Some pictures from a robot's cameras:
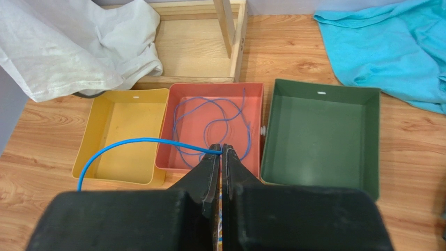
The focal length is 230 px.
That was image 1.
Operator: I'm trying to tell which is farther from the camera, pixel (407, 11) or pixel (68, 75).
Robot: Pixel (407, 11).
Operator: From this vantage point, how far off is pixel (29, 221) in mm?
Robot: 499 mm.
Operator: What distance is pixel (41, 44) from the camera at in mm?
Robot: 298 mm.
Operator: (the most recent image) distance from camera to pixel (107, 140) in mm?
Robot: 531 mm.
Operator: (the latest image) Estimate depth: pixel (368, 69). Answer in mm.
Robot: 448 mm.
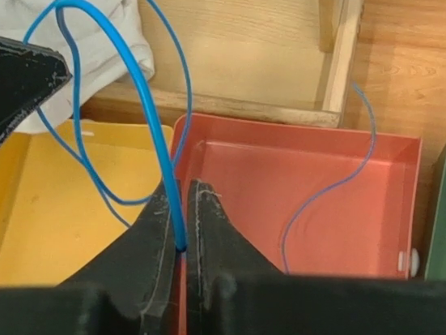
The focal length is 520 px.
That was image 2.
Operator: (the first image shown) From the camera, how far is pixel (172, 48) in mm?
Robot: 584 mm.
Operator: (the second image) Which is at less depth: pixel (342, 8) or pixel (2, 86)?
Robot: Pixel (2, 86).
